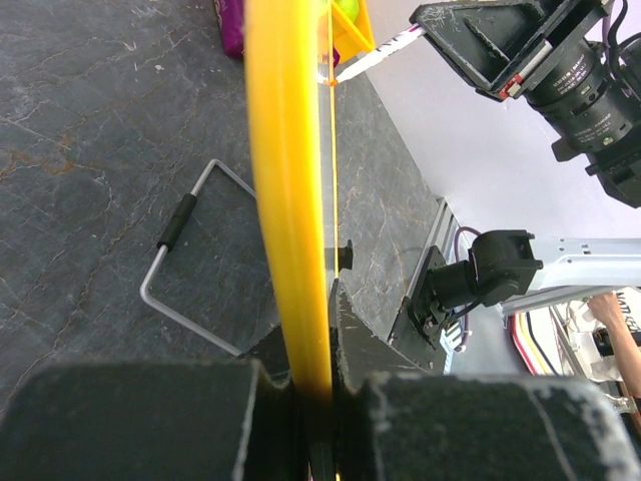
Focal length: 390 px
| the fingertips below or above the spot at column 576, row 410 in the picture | above |
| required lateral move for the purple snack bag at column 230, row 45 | left |
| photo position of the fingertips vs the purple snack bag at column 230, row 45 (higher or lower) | lower |
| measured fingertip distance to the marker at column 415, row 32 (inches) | 9.7 |
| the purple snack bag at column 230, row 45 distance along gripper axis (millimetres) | 323 |
